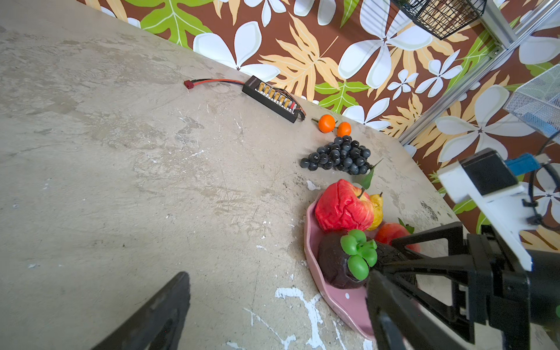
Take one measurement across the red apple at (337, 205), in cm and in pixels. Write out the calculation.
True size ≈ 7.4 cm
Edges: (316, 205), (374, 207)
Size in pixels = sqrt((374 - 316)^2 + (207 - 205)^2) = 58 px
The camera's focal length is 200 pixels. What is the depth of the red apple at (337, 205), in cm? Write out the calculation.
Depth = focal length * true size / size in pixels = 200 * 7.4 / 58 = 25.5 cm
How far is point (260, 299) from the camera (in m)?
0.201
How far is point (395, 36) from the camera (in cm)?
54.8
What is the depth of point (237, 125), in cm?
36.0
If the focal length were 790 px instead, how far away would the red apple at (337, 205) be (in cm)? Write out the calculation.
Depth = focal length * true size / size in pixels = 790 * 7.4 / 58 = 100.8 cm
